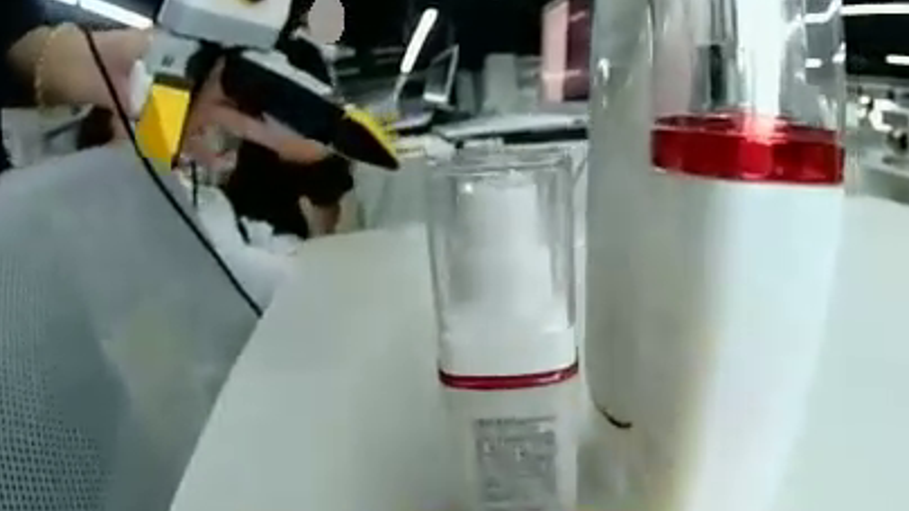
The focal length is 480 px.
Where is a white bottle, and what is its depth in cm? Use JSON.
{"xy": [502, 271], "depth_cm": 8.5}
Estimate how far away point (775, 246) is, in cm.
8.0
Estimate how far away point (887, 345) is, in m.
0.25
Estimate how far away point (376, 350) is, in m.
0.29
